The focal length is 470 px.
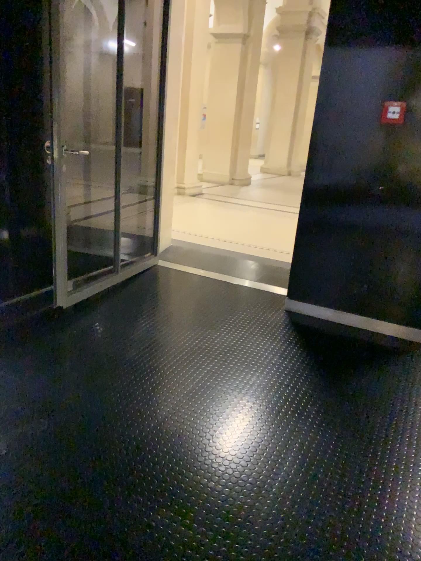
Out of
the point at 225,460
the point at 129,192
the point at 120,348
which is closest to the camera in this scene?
the point at 225,460

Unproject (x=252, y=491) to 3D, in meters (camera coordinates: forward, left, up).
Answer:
(1.88, -0.17, -0.87)

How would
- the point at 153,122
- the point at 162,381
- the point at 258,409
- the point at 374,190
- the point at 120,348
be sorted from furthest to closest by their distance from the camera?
the point at 153,122 > the point at 374,190 > the point at 120,348 > the point at 162,381 > the point at 258,409

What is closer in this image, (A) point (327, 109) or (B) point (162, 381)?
(B) point (162, 381)

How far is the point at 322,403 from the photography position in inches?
97.7

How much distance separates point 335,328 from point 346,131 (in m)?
1.35

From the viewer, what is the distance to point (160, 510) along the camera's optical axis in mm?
1773

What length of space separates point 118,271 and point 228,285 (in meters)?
0.93

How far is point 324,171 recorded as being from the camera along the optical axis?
322 cm

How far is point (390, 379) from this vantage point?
2.72 meters

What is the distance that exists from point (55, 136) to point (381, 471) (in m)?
2.56

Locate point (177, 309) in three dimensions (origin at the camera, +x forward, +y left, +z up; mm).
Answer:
(3473, 239, -258)

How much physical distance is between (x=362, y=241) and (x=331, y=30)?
1.38m

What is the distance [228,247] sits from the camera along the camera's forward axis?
4938 millimetres

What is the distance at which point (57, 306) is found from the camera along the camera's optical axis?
3221 millimetres

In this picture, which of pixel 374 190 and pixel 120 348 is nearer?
pixel 120 348

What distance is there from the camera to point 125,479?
191 cm

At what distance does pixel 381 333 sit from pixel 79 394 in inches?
79.9

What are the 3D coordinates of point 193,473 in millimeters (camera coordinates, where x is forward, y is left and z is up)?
(1961, 70, -837)

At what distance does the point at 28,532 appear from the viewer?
1.66m

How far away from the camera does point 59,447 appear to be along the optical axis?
206cm

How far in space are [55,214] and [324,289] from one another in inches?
77.0

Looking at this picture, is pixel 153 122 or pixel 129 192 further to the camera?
pixel 153 122
